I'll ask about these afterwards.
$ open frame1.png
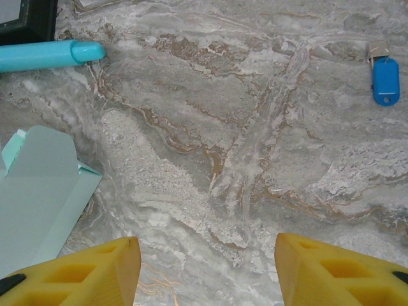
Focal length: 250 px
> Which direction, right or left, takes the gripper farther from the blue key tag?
Left.
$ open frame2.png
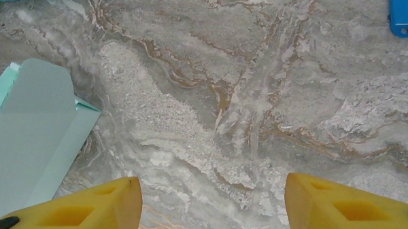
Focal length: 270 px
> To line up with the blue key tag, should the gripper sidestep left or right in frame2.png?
Right.
